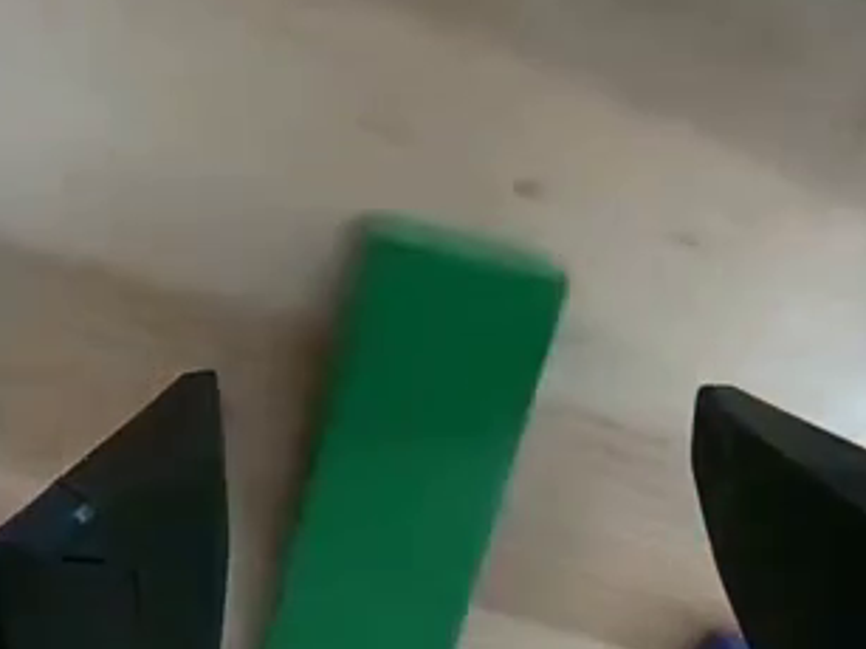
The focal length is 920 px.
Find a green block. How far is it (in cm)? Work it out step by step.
Position in the image: (444, 331)
Edges: (305, 491), (485, 540)
Span in the image = √((485 − 305)² + (540 − 491)²) = 187 px
True span ≈ 2.2 cm
Depth = focal length × true span / span in the image = 920 × 2.2 / 187 = 10.8 cm
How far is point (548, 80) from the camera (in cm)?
11.3
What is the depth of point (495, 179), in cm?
11.5
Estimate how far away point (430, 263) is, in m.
0.103
